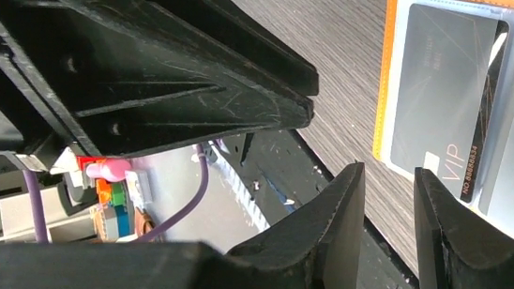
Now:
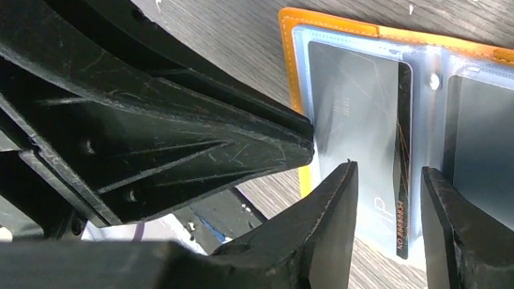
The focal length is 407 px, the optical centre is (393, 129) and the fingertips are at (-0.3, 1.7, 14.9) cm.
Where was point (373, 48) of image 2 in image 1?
[475, 9]
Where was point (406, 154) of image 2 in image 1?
[489, 102]
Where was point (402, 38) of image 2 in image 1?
[502, 4]
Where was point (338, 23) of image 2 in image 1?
out of view
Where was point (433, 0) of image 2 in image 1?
out of view
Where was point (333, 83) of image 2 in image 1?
[429, 40]
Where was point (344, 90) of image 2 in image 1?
[439, 47]
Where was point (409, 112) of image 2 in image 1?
[500, 65]
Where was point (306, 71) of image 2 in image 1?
[403, 30]
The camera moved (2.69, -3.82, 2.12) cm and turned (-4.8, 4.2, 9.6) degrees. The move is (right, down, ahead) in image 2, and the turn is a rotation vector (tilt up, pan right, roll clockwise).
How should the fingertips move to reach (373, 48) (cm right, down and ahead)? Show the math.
In image 1: (475, 9)
Lens distortion: small
With the camera's turn undone = (475, 9) rotated by (4.8, -4.2, -9.6) degrees = (422, -37)
Shift in y = -37 - 48 = -85 px
Pixels from centre = -37 - 129 = -166 px
Depth = (focal length × move down - pixels from centre × move ahead) / shift = (407 × (-3.82) - (-166) × 2.12) / (-85) = (-1554.74 - (-351.92)) / (-85) = -1202.82 / (-85) = 14.2 cm
Right of the camera = (x - centre x) × depth / focal length = (373 - 393) × 14.2 / 407 = -0.7 cm
Down from the camera = (y - centre y) × depth / focal length = (48 - 129) × 14.2 / 407 = -2.8 cm
Offset = (right, down, depth) - fingertips = (-0.7, -2.8, 14.2) - (-0.3, 1.7, 14.9) = (-0.4, -4.5, -0.7) cm
If I closed now, would that point be between the fingertips? no
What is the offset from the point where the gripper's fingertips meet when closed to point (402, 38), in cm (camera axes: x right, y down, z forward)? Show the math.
In image 1: (502, 4)
Lens distortion: small
With the camera's turn undone = (502, 4) rotated by (4.8, -4.2, -9.6) degrees = (448, -46)
Shift in y = -46 - 38 = -84 px
Pixels from centre = -46 - 129 = -175 px
Depth = (focal length × move down - pixels from centre × move ahead) / shift = (407 × (-3.82) - (-175) × 2.12) / (-84) = (-1554.74 - (-371)) / (-84) = -1183.74 / (-84) = 14.1 cm
Right of the camera = (x - centre x) × depth / focal length = (402 - 393) × 14.1 / 407 = 0.3 cm
Down from the camera = (y - centre y) × depth / focal length = (38 - 129) × 14.1 / 407 = -3.2 cm
Offset = (right, down, depth) - fingertips = (0.3, -3.2, 14.1) - (-0.3, 1.7, 14.9) = (0.6, -4.9, -0.8) cm
If I closed now, would that point be between the fingertips? no
